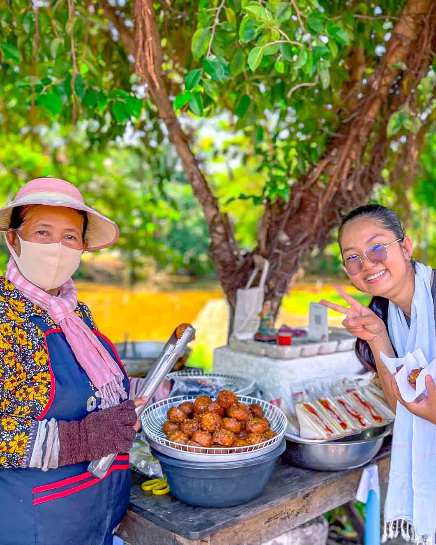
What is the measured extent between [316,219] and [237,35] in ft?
3.79

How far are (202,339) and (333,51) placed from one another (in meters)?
7.04

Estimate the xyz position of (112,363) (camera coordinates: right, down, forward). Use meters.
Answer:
(-0.34, 0.29, 1.72)

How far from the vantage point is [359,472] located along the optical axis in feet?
7.05

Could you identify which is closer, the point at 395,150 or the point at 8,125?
the point at 395,150

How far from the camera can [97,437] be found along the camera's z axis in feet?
4.75

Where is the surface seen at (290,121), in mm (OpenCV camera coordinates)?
(584, -1215, 4301)

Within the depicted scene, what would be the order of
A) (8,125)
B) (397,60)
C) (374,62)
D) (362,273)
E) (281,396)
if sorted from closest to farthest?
(362,273) < (281,396) < (397,60) < (374,62) < (8,125)

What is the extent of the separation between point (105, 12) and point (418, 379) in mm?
2632

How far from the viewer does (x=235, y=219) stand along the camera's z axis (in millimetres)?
8262

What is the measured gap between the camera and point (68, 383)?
1545 millimetres

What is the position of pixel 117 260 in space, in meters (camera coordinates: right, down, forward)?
(-3.37, -0.41, 17.98)

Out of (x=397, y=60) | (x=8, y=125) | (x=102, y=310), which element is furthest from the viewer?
(x=102, y=310)

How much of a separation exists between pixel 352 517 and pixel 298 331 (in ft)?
3.90

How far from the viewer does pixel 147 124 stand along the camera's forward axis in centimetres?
425

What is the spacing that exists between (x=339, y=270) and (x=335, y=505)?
1713 cm

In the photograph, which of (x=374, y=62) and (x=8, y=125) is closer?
(x=374, y=62)

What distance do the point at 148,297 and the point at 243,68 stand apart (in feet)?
58.9

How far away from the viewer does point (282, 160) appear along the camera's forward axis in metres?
3.74

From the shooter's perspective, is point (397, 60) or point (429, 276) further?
point (397, 60)

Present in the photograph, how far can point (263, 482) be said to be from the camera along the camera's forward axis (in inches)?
69.4

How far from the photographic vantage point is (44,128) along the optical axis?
7.91 metres

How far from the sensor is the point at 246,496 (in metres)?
1.72
